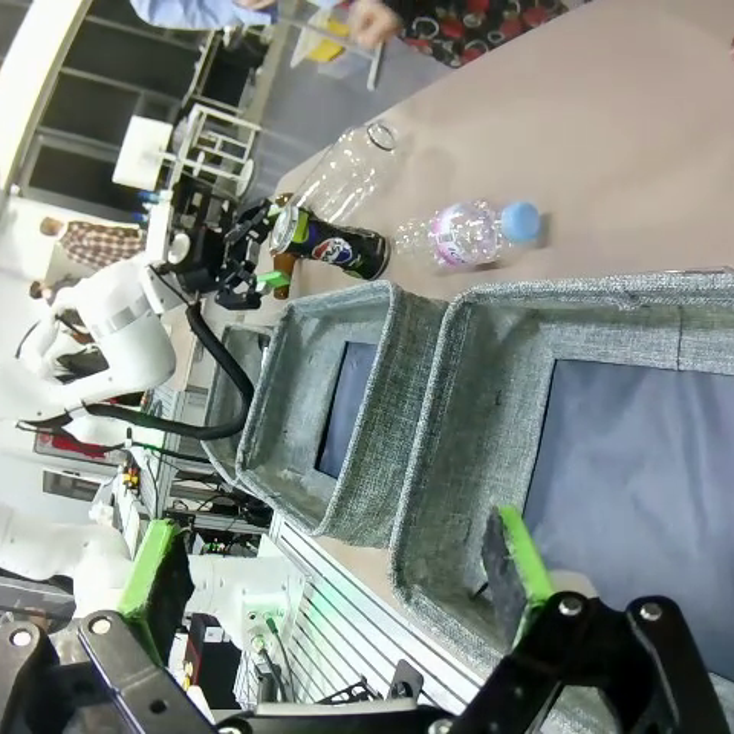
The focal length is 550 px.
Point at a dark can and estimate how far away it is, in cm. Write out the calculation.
Position in the image: (357, 251)
Opposite edges: (274, 226), (387, 260)
Size in pixels = √((387 − 274)² + (260 − 226)²) = 118 px
True size ≈ 14.0 cm
Distance from the camera = focal length × true size ÷ size in pixels = 550 × 14.0 ÷ 118 = 65.3 cm
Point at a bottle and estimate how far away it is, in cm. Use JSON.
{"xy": [473, 233], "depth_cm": 43.5}
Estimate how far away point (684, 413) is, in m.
0.272
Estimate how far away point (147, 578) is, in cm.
11.1
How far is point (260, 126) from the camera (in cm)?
476.2
